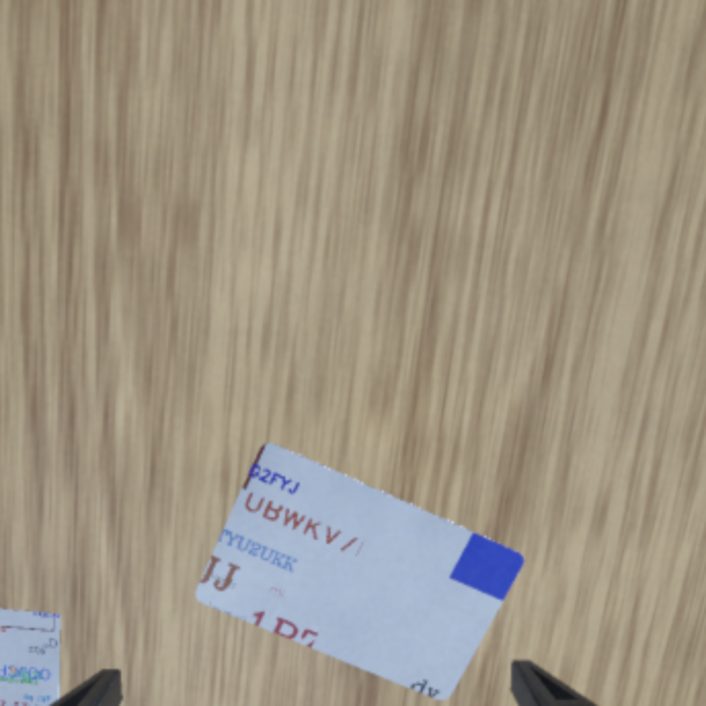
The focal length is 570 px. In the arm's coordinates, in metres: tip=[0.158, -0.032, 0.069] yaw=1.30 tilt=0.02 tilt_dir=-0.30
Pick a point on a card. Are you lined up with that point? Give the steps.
Card: at (356, 573)
Going straight down, the gripper lands at: (318, 595)
Offset right in the image ≈ 0.011 m
Offset up in the image ≈ 0.007 m
Image right, in the arm's axes = (cos(yaw), sin(yaw)) = (cos(1.30), sin(1.30)) = (0.267, 0.964)
Image up, in the arm's axes = (-sin(yaw), cos(yaw)) = (-0.964, 0.267)
Move = offset right × image right + offset up × image up = 0.011 × (0.267, 0.964) + 0.007 × (-0.964, 0.267) = (-0.004, 0.012) m
Target = tip + move = (0.158, -0.032) + (-0.004, 0.012) = (0.154, -0.020) m
Distance to move = √((-0.004)² + 0.012²) = 0.013 m
Lined up (within 0.02 m)? 0.013 < 0.02, so yes
